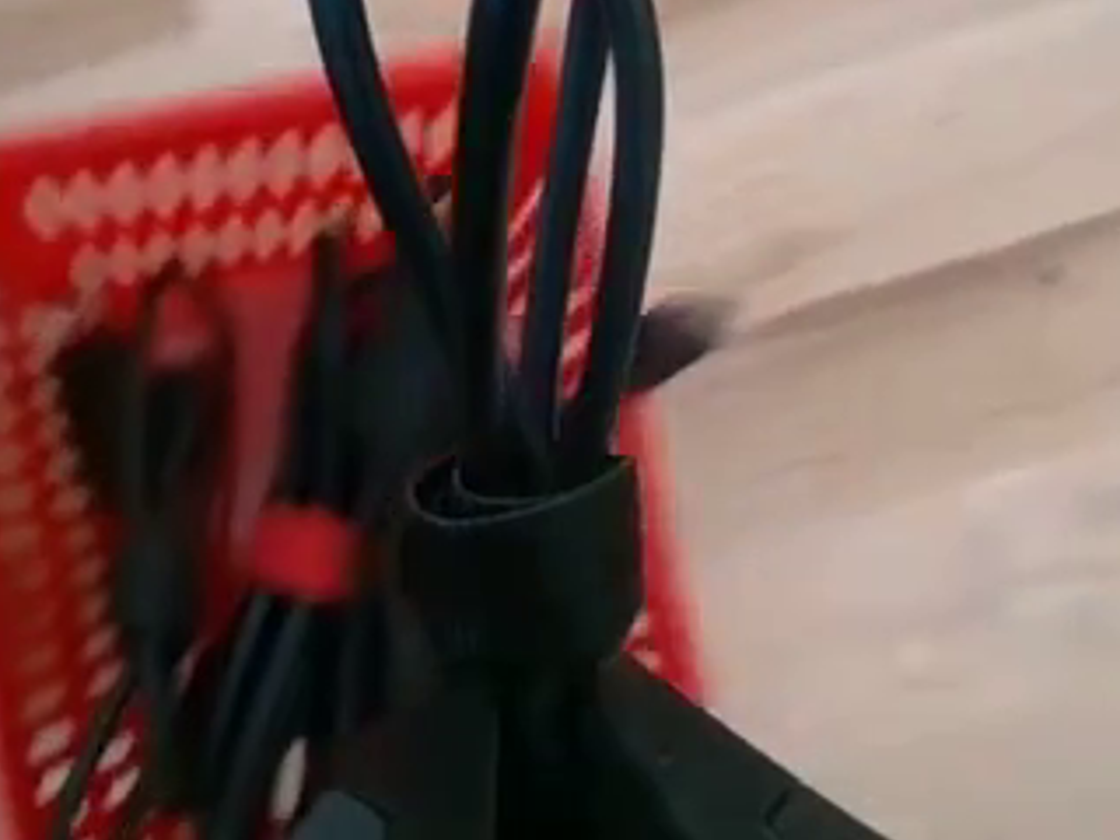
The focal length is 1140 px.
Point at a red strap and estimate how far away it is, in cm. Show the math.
Location: (302, 533)
Endpoints: (254, 548), (359, 561)
Size in pixels = √((359 - 254)² + (561 - 548)²) = 106 px
Physical size ≈ 1.9 cm
Distance from the camera = focal length · physical size / size in pixels = 1140 · 1.9 / 106 = 20.4 cm
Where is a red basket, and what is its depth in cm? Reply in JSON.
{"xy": [40, 218], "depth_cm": 19.3}
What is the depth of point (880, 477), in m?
0.24
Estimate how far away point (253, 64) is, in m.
0.24
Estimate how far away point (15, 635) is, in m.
0.19
